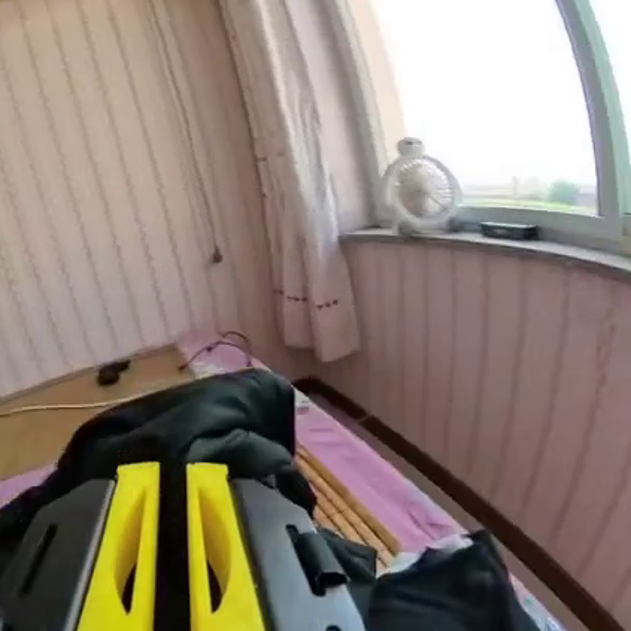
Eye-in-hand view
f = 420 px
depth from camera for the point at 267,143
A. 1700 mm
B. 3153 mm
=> A
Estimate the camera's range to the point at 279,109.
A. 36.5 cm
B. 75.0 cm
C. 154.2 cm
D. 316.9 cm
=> C
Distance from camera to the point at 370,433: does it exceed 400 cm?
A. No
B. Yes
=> A
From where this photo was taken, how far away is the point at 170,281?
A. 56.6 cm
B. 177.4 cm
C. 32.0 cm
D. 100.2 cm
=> B
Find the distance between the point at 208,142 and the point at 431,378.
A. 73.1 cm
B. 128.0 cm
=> B
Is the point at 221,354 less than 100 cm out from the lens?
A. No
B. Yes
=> A
